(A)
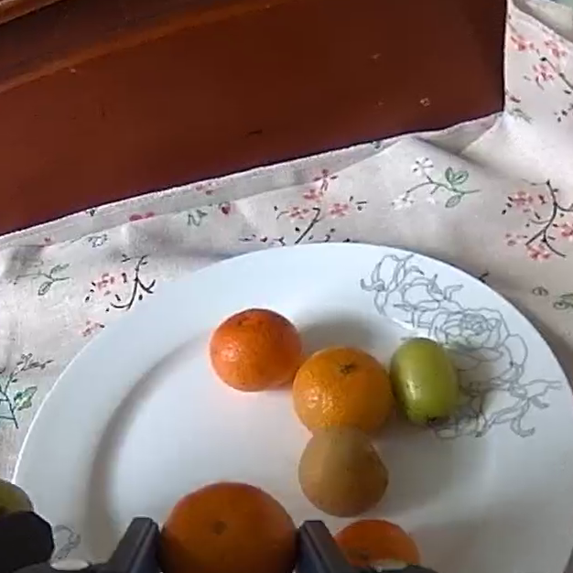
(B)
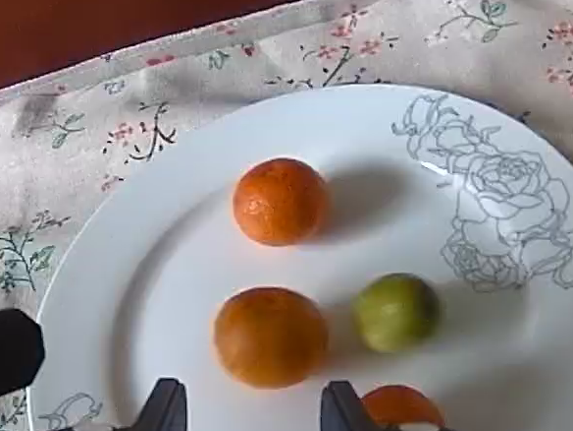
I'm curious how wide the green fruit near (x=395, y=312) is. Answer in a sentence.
The physical width of the green fruit near (x=395, y=312) comes out to 0.026 meters.
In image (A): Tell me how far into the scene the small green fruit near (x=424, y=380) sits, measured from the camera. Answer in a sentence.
From the look of it, the small green fruit near (x=424, y=380) is 0.221 meters from the camera.
